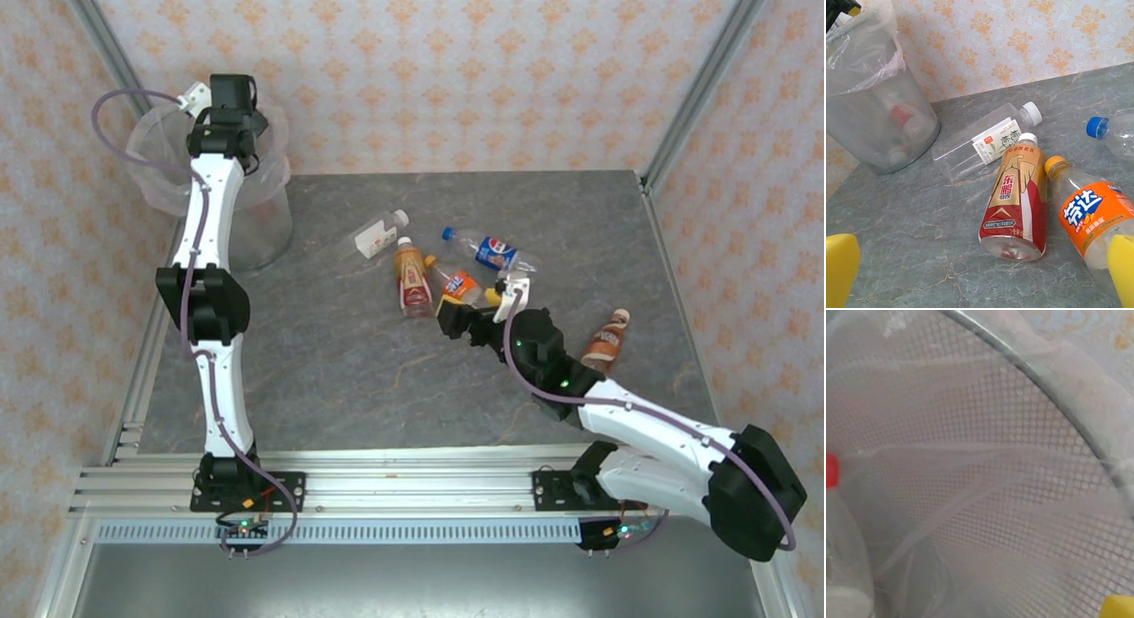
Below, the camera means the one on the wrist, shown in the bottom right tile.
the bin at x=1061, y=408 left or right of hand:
Right
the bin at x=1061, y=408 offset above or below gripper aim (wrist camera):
Up: 1.3 inches
